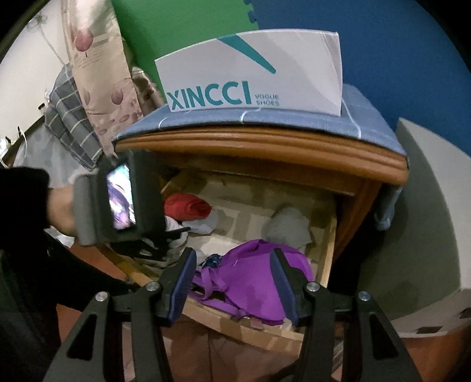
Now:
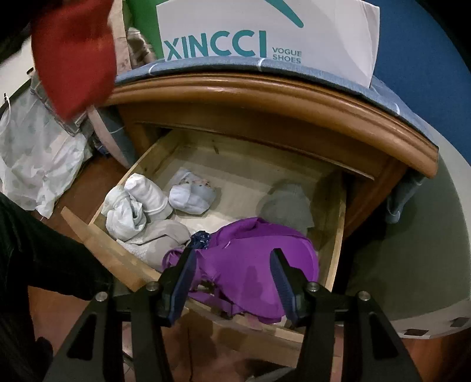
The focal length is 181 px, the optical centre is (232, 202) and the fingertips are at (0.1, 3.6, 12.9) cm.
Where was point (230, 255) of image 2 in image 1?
[238, 271]
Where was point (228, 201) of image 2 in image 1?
[236, 227]
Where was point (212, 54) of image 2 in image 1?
[208, 105]
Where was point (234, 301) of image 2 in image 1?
[241, 306]
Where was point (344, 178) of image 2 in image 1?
[335, 196]
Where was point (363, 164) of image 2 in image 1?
[344, 185]
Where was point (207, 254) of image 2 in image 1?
[218, 271]
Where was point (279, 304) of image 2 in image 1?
[280, 306]
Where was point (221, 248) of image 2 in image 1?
[230, 266]
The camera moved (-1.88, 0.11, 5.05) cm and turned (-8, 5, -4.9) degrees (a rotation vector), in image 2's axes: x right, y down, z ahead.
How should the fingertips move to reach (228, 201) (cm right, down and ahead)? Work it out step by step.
In image 1: (236, 227)
Lens distortion: small
Without the rotation = (236, 227) rotated by (8, -5, 4.9) degrees = (219, 201)
Parallax in x = 219 - 228 = -9 px, too small to triangulate
Depth ≈ 32.2 cm
Right of the camera = (x - centre x) * depth / focal length = (228 - 232) * 32.2 / 181 = -0.7 cm
Down from the camera = (y - centre y) * depth / focal length = (201 - 202) * 32.2 / 181 = -0.2 cm
From the fingertips = (right, down, depth) - fingertips = (-0.7, -0.2, 32.2) - (0.1, 3.6, 12.9) = (-0.8, -3.8, 19.3) cm
Between the fingers? no
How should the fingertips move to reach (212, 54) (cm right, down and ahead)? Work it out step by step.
In image 1: (208, 105)
Lens distortion: too large to triangulate
Depth ≈ 17.8 cm
Right of the camera ≈ -2.5 cm
Down from the camera ≈ -19.6 cm
From the fingertips = (right, down, depth) - fingertips = (-2.5, -19.6, 17.8) - (0.1, 3.6, 12.9) = (-2.6, -23.2, 4.9) cm
Between the fingers? no
